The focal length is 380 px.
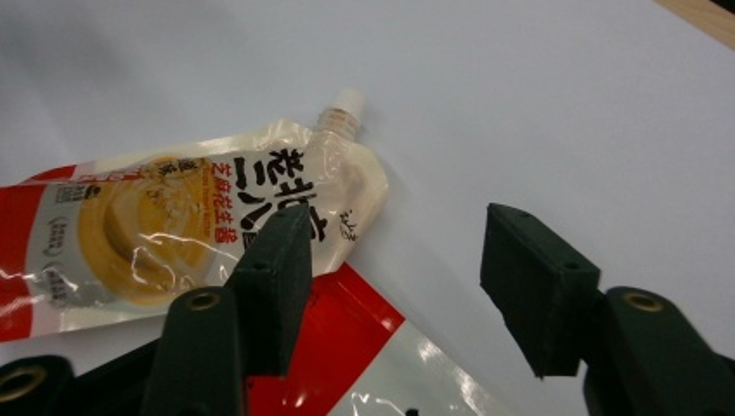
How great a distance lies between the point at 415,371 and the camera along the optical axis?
0.144 metres

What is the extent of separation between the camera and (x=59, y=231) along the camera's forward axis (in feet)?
0.454

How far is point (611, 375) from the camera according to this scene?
0.202 feet

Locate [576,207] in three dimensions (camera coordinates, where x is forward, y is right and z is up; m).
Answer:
(0.191, 0.107, 0.001)

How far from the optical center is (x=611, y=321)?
0.207 feet

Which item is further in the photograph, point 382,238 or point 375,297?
point 382,238

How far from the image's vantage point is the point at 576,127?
0.711 feet

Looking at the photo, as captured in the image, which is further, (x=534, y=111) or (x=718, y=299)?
(x=534, y=111)

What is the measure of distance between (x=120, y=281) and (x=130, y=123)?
0.101 metres

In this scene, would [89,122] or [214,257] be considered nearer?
[214,257]

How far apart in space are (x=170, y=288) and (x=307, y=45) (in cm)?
16.8

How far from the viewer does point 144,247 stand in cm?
14.1

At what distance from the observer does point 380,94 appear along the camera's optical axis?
220 mm

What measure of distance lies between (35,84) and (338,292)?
20.9 cm

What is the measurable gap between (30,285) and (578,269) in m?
0.169

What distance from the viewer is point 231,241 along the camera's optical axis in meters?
0.150

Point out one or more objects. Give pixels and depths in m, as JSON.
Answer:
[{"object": "red packet", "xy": [354, 364], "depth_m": 0.135}]

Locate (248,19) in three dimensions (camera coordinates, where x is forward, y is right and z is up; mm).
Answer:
(244, -77, 123)
